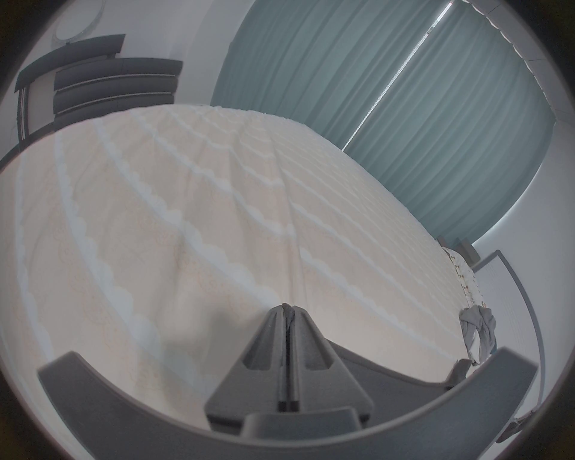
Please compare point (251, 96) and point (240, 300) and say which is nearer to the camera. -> Point (240, 300)
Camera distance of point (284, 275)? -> 144 millimetres
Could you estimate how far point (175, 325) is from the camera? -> 78 millimetres
